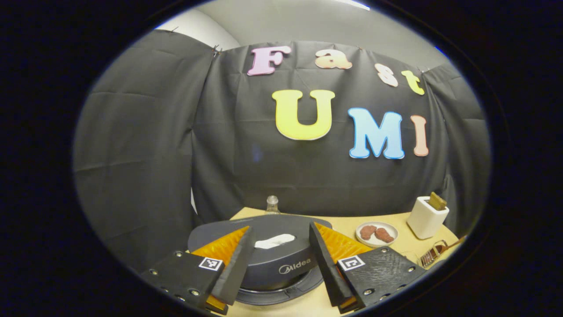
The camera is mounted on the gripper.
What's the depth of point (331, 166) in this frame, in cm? 70.4 cm
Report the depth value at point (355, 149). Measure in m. 0.680 m
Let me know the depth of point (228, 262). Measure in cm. 7.6 cm
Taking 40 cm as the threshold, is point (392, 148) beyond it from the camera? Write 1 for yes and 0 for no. 1
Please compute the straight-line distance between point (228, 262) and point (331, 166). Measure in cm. 70.1 cm
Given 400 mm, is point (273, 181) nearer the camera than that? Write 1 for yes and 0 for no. 0
